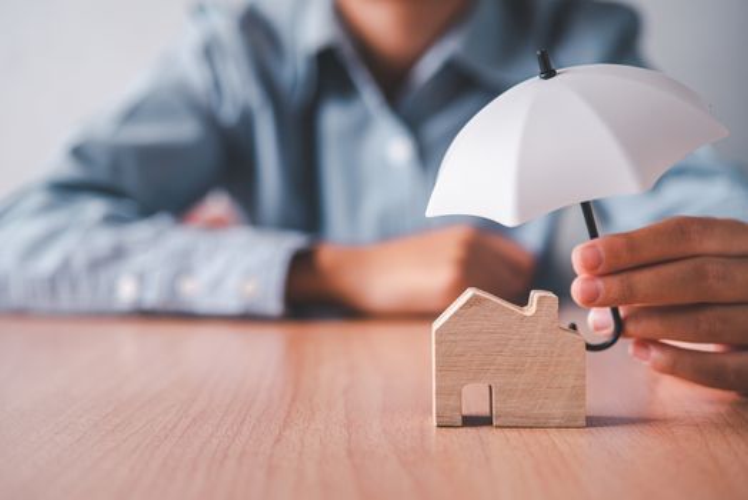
Query: How far back from the lens is the white umbrella? Use a full sentence.
Result: The z-distance from the camera to the white umbrella is 0.501 m.
Query: What distance separates the spot at pixel column 743, row 263 from the spot at pixel column 530, row 112? Use a full sentence.
Result: The spot at pixel column 743, row 263 and the spot at pixel column 530, row 112 are 0.143 m apart.
Query: What's the camera depth reading for the wooden house model? Use a full sentence.
Result: The camera depth at the wooden house model is 0.539 m.
Query: I want to know how far the spot at pixel column 577, row 372 is from the camera. Use a full sentence.
Result: The spot at pixel column 577, row 372 has a depth from the camera of 0.540 m.
Query: I'd like to know the distance between the wooden house model at column 508, row 362 and the white umbrella at column 571, row 145. Use a full sentence.
Result: The straight-line distance between the wooden house model at column 508, row 362 and the white umbrella at column 571, row 145 is 0.100 m.
Query: The spot at pixel column 577, row 372 from the spot at pixel column 611, row 265, distance? Use a full sentence.
Result: Between the spot at pixel column 577, row 372 and the spot at pixel column 611, row 265, the distance is 0.049 m.
Query: camera to the spot at pixel column 743, row 263 distance pls
Use a full sentence.
Result: The camera is separated from the spot at pixel column 743, row 263 by 0.586 m.
